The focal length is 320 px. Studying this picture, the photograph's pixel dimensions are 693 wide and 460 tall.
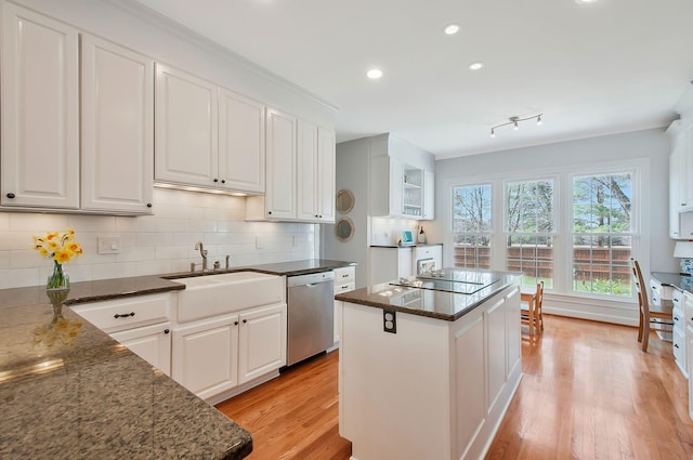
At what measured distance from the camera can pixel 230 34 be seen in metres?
2.38

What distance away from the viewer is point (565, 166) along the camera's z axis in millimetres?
4793

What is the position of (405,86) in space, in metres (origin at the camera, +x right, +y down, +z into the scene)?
(0.58, -1.42, 3.18)

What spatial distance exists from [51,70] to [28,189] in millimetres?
680

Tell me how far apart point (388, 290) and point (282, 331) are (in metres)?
1.24

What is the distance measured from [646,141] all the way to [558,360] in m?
3.26

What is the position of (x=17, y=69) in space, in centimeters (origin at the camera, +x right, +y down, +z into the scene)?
(-174, -85, 171)

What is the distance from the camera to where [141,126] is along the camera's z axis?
2.15 meters

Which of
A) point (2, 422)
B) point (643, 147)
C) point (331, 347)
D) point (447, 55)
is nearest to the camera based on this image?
point (2, 422)

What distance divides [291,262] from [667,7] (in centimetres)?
349

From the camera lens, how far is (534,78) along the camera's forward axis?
9.82 feet

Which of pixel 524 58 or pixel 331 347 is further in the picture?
pixel 331 347

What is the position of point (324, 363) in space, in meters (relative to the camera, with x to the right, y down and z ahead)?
(-0.21, 1.28, 3.11)

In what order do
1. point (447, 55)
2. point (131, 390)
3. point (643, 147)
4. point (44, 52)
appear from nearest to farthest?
point (131, 390), point (44, 52), point (447, 55), point (643, 147)

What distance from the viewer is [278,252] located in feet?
11.4

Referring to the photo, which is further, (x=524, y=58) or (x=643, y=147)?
(x=643, y=147)

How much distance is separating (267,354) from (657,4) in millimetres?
3623

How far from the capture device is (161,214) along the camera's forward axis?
2.59 metres

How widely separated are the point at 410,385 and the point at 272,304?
146 cm

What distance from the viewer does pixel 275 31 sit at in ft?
7.72

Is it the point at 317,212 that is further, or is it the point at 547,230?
the point at 547,230

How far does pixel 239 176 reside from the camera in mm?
2742

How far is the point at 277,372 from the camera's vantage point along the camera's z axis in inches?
110
